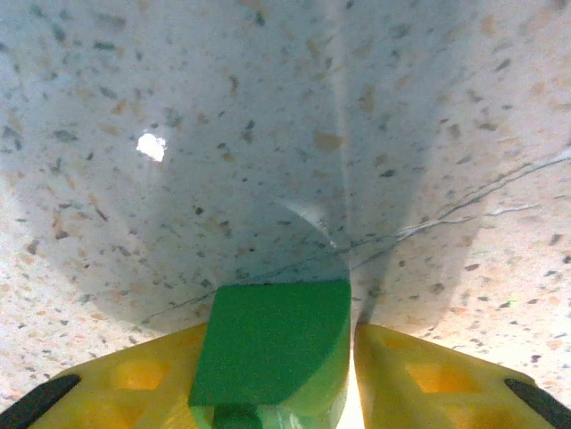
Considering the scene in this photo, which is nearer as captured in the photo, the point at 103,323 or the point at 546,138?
the point at 546,138

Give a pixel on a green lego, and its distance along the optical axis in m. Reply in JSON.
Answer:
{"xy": [272, 343], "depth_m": 0.069}

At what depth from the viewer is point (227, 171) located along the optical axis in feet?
0.219

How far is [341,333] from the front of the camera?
70mm

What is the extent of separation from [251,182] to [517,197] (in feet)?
0.172

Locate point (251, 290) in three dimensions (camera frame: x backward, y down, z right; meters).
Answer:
(-0.081, 0.018, -0.008)

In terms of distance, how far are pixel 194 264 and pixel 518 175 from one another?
70 mm

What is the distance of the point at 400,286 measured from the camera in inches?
3.21

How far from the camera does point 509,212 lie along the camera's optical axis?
7.0cm

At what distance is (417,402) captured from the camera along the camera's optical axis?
56mm

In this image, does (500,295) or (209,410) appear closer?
(209,410)

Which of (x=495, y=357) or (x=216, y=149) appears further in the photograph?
(x=495, y=357)

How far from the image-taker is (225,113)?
0.200ft

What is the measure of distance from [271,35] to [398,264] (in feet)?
0.175

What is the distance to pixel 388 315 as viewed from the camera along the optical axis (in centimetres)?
8.7

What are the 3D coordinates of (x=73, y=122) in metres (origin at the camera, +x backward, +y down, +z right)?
(-0.062, -0.016, -0.038)

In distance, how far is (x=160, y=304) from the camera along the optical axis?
0.087 metres
